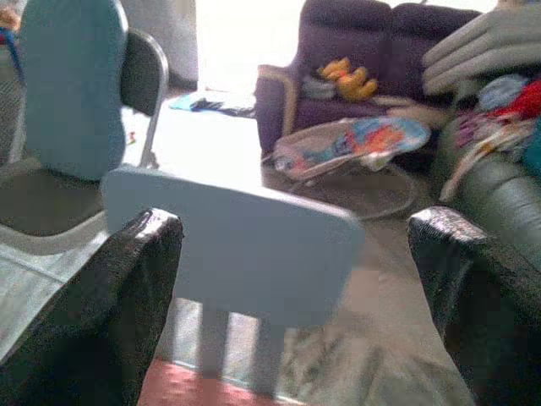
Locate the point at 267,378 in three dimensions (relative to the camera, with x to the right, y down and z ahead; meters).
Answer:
(-0.005, 0.262, 0.500)

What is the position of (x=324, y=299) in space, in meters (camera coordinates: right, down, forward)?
(0.067, 0.127, 0.434)

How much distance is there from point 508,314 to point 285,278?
38.2 cm

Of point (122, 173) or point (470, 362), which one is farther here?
point (122, 173)

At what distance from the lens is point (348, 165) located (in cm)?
140.2

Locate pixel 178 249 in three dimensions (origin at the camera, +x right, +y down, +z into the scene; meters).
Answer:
(-0.027, 0.015, 0.103)

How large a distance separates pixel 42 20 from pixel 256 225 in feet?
2.57

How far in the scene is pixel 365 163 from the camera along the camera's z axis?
1.35 m

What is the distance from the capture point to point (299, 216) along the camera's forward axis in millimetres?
411

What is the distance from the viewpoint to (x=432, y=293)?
0.09 meters

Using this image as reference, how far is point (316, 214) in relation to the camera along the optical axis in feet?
1.33

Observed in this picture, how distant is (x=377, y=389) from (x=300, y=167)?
0.84 meters

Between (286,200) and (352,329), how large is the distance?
75.7cm

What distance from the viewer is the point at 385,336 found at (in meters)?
1.02

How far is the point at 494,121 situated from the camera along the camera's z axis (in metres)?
1.23

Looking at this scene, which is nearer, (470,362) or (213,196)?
(470,362)

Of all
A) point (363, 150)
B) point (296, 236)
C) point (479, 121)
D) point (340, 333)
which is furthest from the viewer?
point (363, 150)

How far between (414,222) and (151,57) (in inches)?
33.11

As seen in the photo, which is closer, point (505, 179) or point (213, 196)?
point (213, 196)

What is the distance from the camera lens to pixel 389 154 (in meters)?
1.36

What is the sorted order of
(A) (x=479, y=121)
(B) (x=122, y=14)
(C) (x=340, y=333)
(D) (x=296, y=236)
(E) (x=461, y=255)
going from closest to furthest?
(E) (x=461, y=255) → (D) (x=296, y=236) → (B) (x=122, y=14) → (C) (x=340, y=333) → (A) (x=479, y=121)

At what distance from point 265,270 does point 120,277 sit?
38.3 centimetres

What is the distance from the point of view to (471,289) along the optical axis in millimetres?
74
